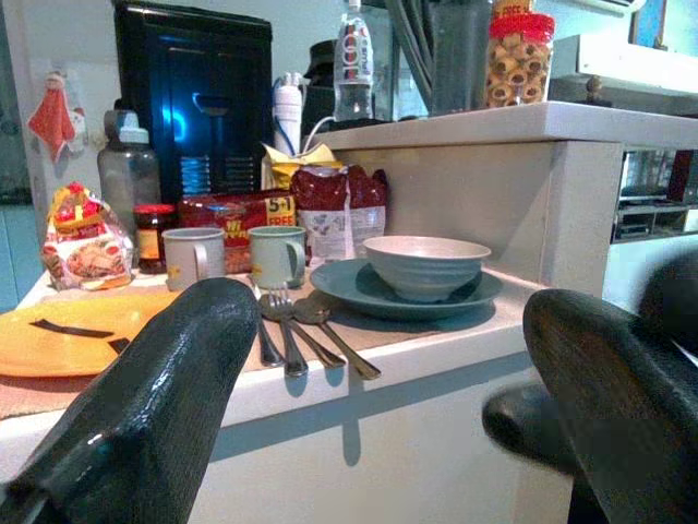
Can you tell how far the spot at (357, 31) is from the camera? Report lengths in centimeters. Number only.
96.1
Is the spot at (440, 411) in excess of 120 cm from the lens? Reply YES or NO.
NO.
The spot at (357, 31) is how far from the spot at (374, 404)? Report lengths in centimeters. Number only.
82.5
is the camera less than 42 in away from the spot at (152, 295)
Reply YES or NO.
YES.
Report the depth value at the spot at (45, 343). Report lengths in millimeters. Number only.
430
